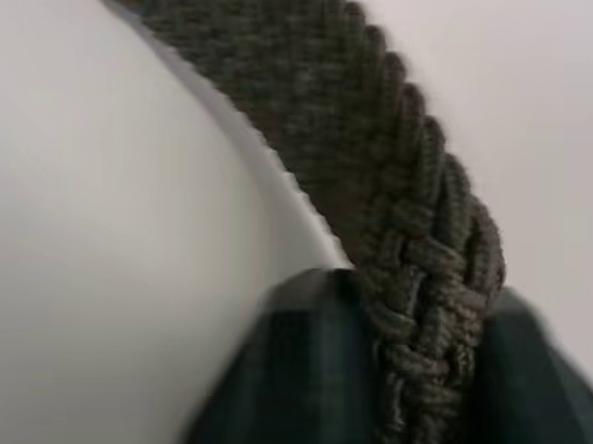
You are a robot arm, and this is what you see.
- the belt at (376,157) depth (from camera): 81 mm
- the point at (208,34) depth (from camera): 109 mm
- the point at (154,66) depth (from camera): 119 mm
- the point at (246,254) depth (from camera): 102 mm
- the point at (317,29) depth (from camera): 92 mm
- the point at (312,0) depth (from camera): 92 mm
